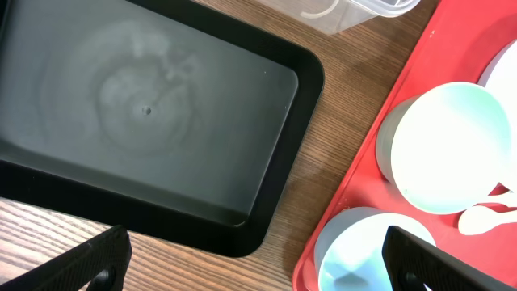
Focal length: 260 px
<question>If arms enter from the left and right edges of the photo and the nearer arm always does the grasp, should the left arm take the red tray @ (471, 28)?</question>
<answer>no</answer>
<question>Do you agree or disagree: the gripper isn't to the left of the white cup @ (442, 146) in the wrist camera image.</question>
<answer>disagree</answer>
